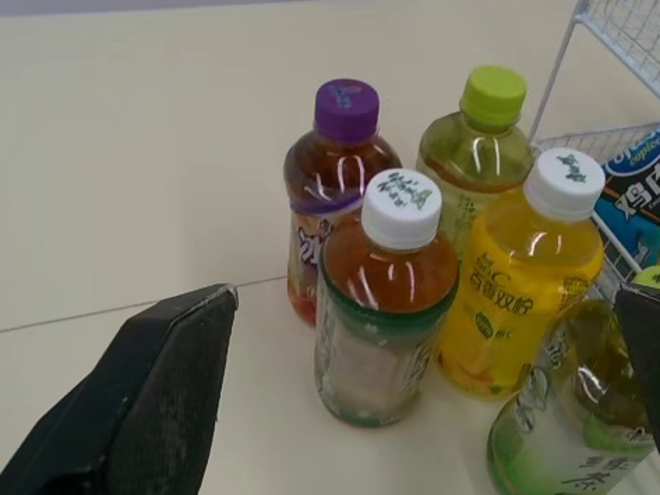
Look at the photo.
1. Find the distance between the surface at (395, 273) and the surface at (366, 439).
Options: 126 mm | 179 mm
126 mm
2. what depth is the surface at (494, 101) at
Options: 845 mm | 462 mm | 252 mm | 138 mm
252 mm
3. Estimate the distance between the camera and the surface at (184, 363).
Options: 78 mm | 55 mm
78 mm
